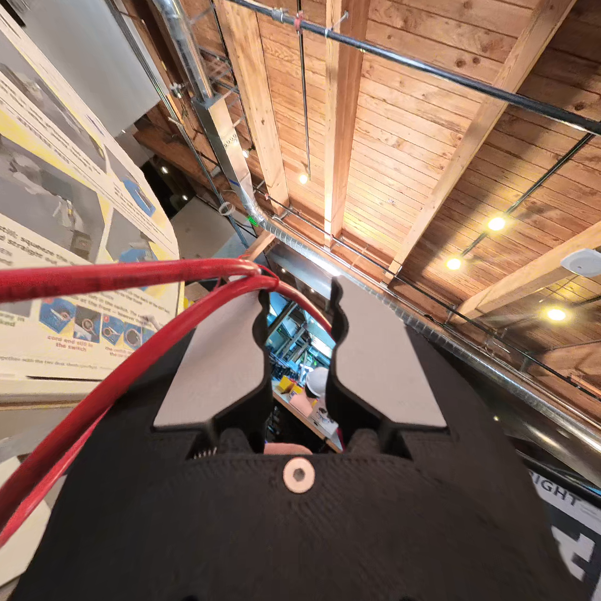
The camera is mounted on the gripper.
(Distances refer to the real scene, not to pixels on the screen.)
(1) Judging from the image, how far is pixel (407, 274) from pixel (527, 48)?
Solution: 316 cm
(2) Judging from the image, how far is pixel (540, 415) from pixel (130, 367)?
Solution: 554 cm
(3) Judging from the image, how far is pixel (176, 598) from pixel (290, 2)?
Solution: 352 cm
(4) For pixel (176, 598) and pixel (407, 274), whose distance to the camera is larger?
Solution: pixel (407, 274)
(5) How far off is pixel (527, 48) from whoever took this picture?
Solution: 141 cm
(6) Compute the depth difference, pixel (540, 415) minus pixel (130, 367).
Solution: 376 cm
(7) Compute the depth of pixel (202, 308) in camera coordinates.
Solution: 8 cm
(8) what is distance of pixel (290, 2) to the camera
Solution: 226 cm
